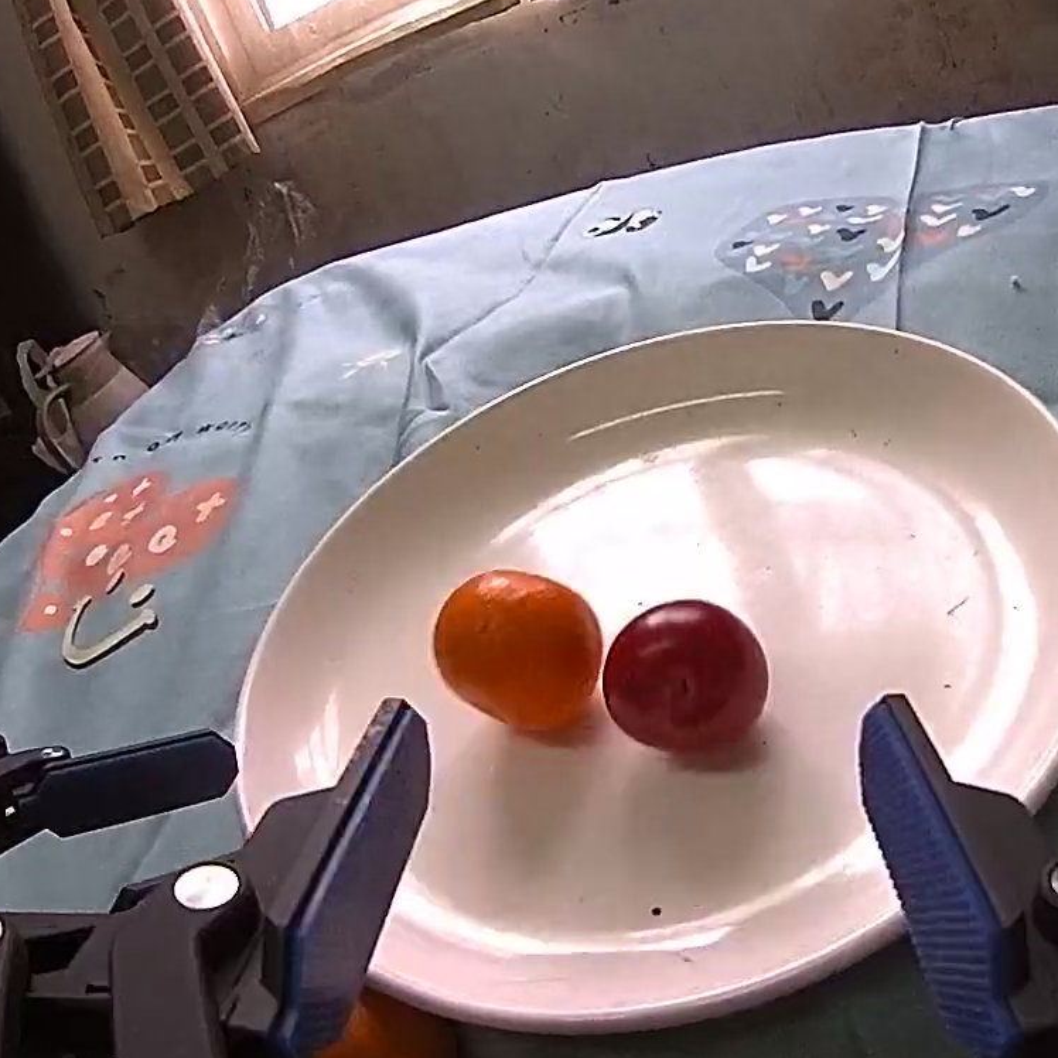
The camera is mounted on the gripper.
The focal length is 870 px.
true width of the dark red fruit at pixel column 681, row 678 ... 1.6 inches
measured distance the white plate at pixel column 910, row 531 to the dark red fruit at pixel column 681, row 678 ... 3.6 inches
